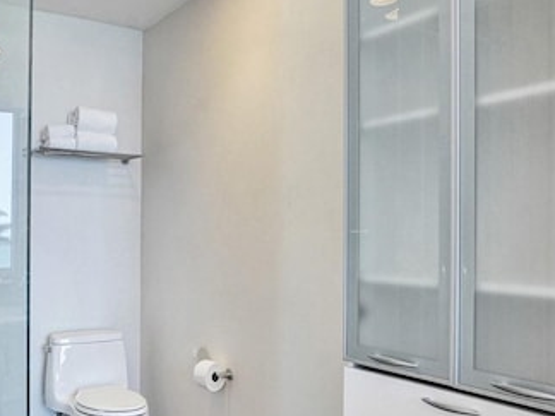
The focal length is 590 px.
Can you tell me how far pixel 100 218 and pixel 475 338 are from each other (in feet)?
7.82

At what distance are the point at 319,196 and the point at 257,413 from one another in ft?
3.29

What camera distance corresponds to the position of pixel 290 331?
242 cm

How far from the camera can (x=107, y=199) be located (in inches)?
135

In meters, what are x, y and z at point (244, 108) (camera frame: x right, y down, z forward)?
(-0.16, -0.45, 2.75)

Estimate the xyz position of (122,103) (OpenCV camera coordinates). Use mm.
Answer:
(-940, -630, 3517)

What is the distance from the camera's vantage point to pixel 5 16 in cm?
211

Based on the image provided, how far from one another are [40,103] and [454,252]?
97.2 inches

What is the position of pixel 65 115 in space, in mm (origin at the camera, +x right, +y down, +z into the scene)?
(-1216, -533, 3292)

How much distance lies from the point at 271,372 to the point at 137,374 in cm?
130

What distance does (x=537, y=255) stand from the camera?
1.51 metres

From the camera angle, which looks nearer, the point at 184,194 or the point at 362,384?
the point at 362,384

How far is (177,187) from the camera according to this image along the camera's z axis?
3.21m

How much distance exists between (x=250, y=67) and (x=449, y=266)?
144cm

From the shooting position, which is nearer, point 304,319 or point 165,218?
point 304,319

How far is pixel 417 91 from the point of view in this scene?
5.81 ft

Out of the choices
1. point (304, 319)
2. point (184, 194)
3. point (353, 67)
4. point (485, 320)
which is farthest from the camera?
point (184, 194)

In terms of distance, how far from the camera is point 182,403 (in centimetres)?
309

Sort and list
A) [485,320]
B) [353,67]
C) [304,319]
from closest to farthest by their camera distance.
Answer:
[485,320], [353,67], [304,319]

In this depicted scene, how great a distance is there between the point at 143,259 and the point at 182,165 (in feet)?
2.29

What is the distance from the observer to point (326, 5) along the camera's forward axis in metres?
2.34

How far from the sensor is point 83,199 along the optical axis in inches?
131
